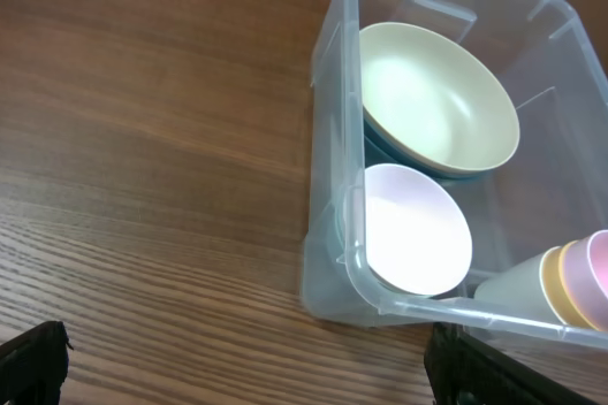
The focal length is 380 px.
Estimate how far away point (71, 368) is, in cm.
27.3
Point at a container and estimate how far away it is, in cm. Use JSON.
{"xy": [541, 201], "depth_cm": 40.9}
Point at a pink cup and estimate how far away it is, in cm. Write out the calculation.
Position in the image: (590, 265)
Edge pixels: (590, 236), (590, 321)
Apparent span = 321 - 236 = 85 px
True span ~ 6.1 cm
Distance = focal length * true span / apparent span = 380 * 6.1 / 85 = 27.3 cm
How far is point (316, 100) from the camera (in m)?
0.442
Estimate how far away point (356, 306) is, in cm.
24.7
